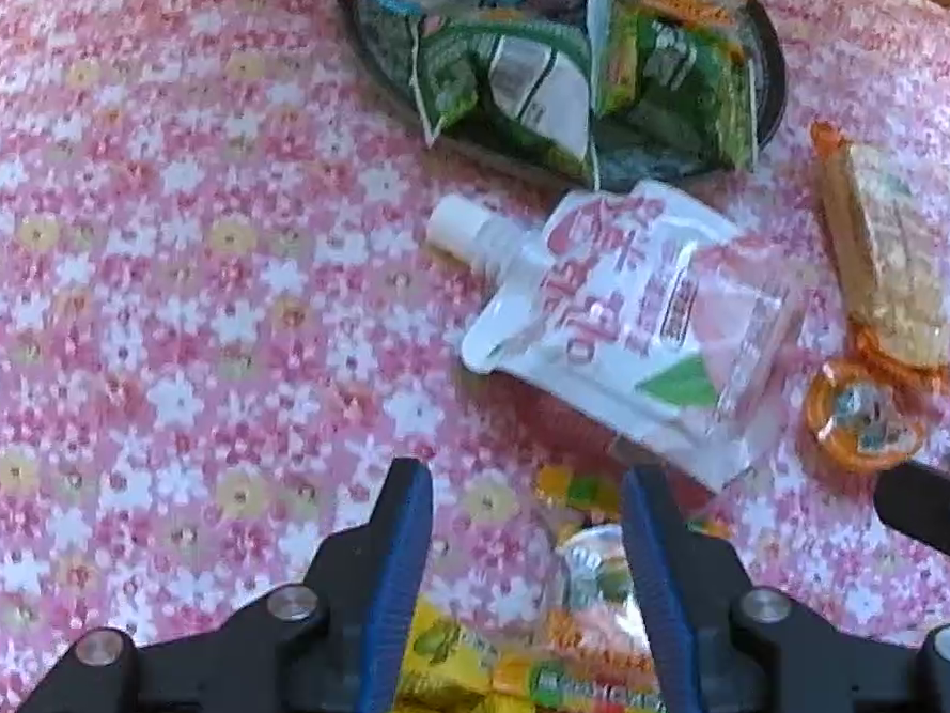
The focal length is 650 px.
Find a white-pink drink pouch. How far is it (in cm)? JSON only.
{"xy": [635, 318], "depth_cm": 14.9}
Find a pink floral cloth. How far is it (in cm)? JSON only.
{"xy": [13, 277], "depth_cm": 14.1}
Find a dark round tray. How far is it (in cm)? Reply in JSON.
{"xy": [377, 51], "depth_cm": 20.2}
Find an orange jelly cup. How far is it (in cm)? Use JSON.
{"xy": [863, 416], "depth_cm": 18.1}
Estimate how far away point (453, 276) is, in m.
0.178
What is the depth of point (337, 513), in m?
0.144
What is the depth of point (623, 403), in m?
0.141
